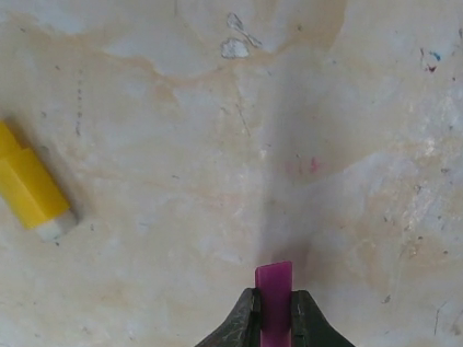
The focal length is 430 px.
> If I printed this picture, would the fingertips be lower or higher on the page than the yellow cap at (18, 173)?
lower
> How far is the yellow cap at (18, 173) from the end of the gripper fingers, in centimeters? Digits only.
9.5
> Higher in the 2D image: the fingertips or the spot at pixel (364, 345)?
the fingertips
